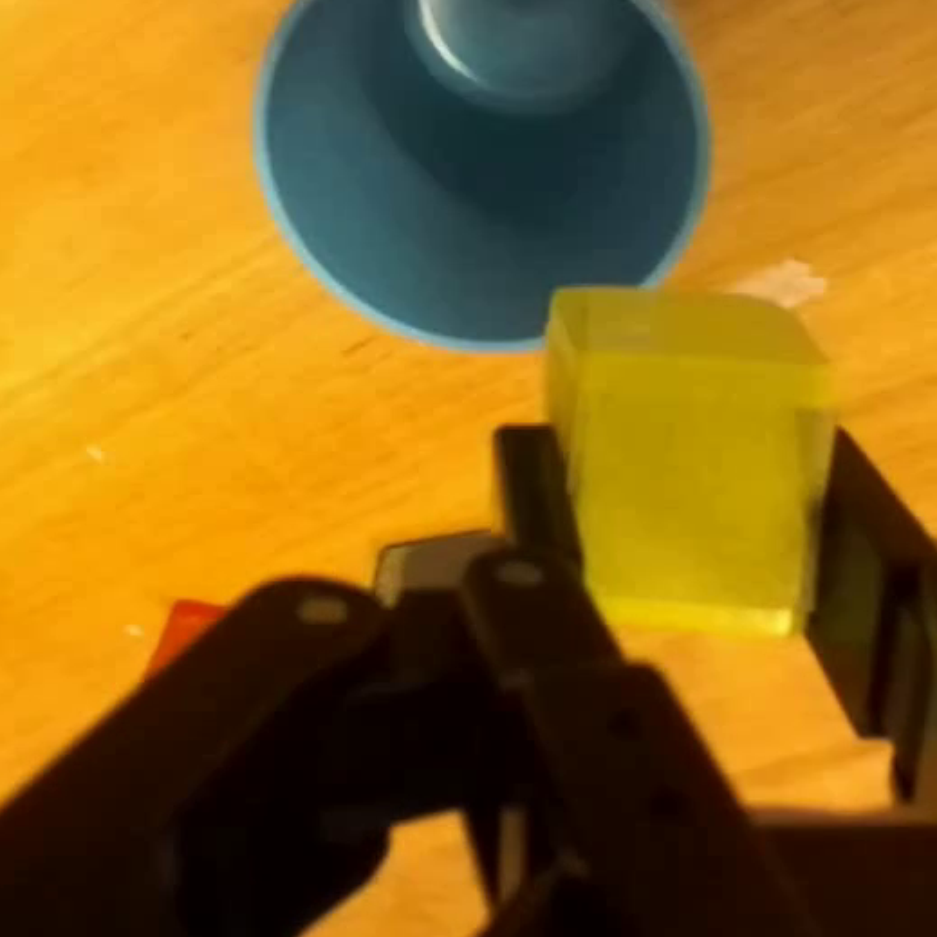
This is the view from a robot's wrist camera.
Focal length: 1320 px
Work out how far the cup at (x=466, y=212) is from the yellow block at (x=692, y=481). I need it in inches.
Around 5.3 in
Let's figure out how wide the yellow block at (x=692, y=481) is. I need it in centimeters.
Around 3.1 cm
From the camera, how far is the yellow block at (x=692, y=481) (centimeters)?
Around 15.1 cm
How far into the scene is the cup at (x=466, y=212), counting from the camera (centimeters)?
Around 27.3 cm
